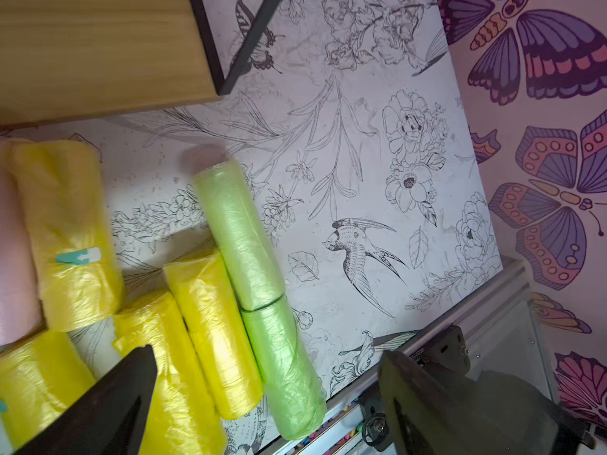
> Which is nearer to bumping into the top border of the picture: the yellow roll at pixel [199, 279] or the lime green roll at pixel [225, 198]? Return JSON.
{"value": "the lime green roll"}
> If a scanner read this picture from top to bottom, which of the yellow roll at pixel [199, 279] or the lime green roll at pixel [225, 198] would get scanned last? Return JSON.
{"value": "the yellow roll"}
